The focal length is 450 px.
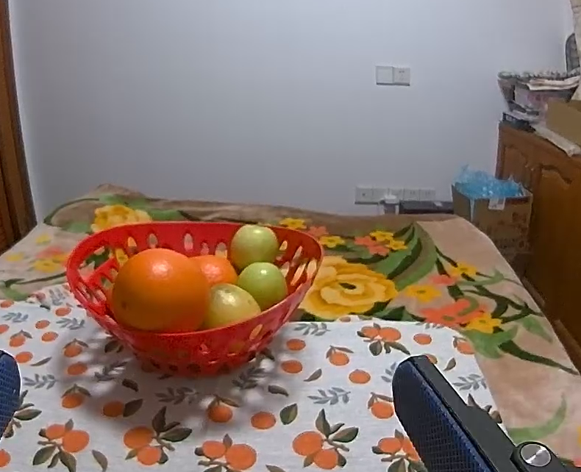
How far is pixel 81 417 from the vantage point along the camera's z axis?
0.341m

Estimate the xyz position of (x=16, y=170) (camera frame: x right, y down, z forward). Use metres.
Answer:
(-1.463, -0.353, 2.100)

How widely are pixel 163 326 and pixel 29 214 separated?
93.52 inches

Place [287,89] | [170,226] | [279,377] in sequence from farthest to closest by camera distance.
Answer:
[287,89] > [170,226] > [279,377]

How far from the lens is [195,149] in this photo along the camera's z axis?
2.253 meters

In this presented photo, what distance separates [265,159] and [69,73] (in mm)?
1138

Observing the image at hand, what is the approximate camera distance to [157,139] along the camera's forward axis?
2.228 meters

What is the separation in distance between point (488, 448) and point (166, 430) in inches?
12.61

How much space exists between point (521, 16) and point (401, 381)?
2.460m

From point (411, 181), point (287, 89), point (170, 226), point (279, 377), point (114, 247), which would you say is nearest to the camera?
point (279, 377)

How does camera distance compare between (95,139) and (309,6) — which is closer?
(309,6)

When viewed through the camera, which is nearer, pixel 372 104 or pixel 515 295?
pixel 515 295

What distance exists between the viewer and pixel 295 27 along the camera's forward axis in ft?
6.569

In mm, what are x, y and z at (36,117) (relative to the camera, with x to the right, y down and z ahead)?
(-1389, -667, 2163)

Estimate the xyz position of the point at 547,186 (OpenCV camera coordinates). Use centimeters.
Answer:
(109.5, -19.5, 168.0)

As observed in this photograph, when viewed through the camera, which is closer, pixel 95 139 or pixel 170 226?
pixel 170 226

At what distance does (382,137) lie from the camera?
7.276 feet

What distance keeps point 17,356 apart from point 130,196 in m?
1.160

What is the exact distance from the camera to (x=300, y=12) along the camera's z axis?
1.972 meters

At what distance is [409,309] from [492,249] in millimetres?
489

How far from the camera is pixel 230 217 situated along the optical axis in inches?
57.81

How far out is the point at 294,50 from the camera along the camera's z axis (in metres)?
2.050

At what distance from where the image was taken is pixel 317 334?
48.1cm
